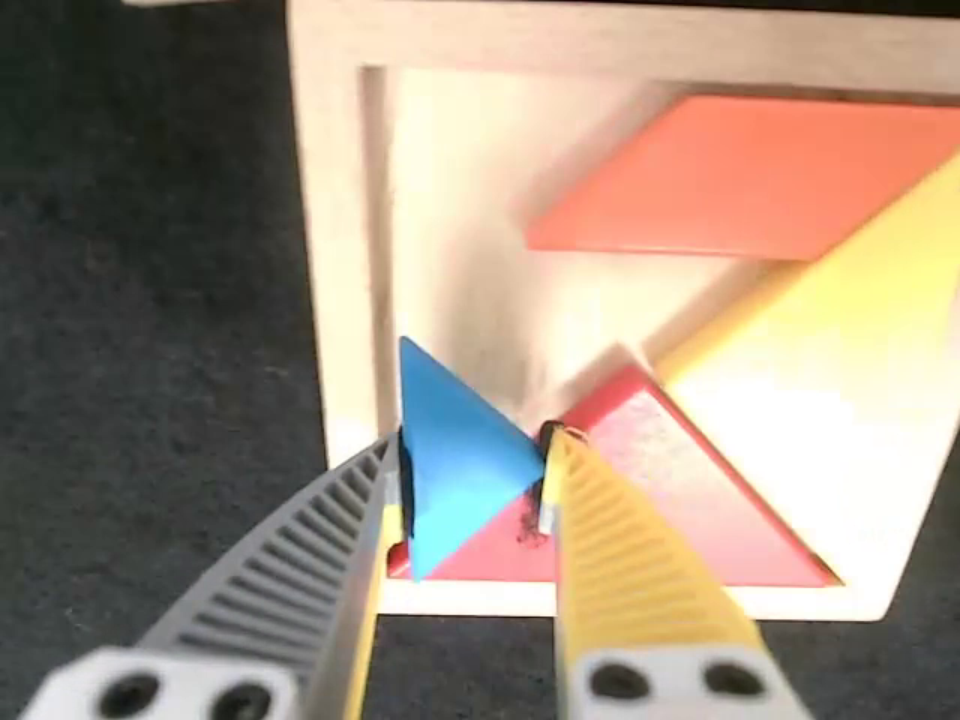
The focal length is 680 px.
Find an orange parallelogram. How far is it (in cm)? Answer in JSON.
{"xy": [749, 179], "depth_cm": 11.0}
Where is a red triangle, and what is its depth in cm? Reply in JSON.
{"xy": [692, 495], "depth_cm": 14.0}
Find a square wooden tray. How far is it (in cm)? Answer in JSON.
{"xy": [324, 227], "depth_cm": 11.6}
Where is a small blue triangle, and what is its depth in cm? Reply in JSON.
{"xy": [450, 480], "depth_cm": 11.0}
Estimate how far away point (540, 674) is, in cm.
16.5
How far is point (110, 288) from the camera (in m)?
0.125
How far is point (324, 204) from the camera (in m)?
0.114
